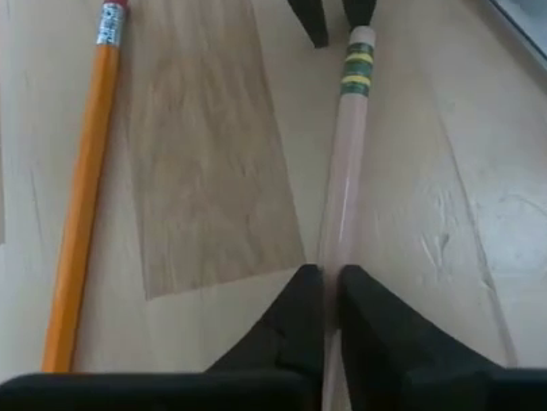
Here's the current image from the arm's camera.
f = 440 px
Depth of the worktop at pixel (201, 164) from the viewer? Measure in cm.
11 cm
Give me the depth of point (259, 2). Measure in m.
0.12 m
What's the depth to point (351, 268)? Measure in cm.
10 cm
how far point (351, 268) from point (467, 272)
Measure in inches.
1 in
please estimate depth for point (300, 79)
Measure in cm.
11 cm
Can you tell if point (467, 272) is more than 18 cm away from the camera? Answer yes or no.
no
